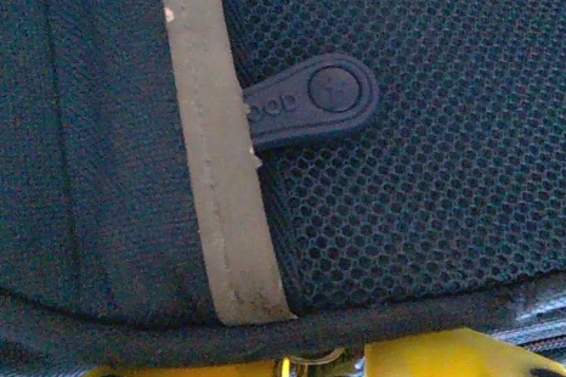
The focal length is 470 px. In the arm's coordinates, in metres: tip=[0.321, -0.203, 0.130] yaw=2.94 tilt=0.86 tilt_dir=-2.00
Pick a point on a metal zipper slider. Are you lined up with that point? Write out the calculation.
Metal zipper slider: pixel (306, 372)
Where the gripper would land if lowered straight down: (324, 321)
Offset right in the picture ~ -0.004 m
Offset up in the picture ~ -0.008 m
Picture right, in the arm's axes = (cos(yaw), sin(yaw)) = (cos(2.94), sin(2.94)) = (-0.980, 0.200)
Picture up, in the arm's axes = (-sin(yaw), cos(yaw)) = (-0.200, -0.980)
Move = offset right * picture right + offset up * picture up = -0.004 * (-0.980, 0.200) + (-0.008) * (-0.200, -0.980) = (0.006, 0.007) m
Goal = tip + move = (0.321, -0.203) + (0.006, 0.007) = (0.327, -0.196) m
Length of the move = sqrt(0.006**2 + 0.007**2) = 0.009 m
Lined up (within 0.02 m)? 0.009 < 0.02, so yes
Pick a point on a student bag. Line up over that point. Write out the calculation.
Student bag: pixel (480, 1)
Where the gripper would land if lowered straight down: (324, 321)
Offset right in the picture ~ 0.034 m
Offset up in the picture ~ 0.070 m
Picture right, in the arm's axes = (cos(yaw), sin(yaw)) = (cos(2.94), sin(2.94)) = (-0.980, 0.200)
Picture up, in the arm's axes = (-sin(yaw), cos(yaw)) = (-0.200, -0.980)
Move = offset right * picture right + offset up * picture up = 0.034 * (-0.980, 0.200) + 0.070 * (-0.200, -0.980) = (-0.047, -0.062) m
Goal = tip + move = (0.321, -0.203) + (-0.047, -0.062) = (0.274, -0.265) m
Length of the move = sqrt((-0.047)**2 + (-0.062)**2) = 0.078 m
Already lined up (within 0.02 m)? 0.078 >= 0.02, so no
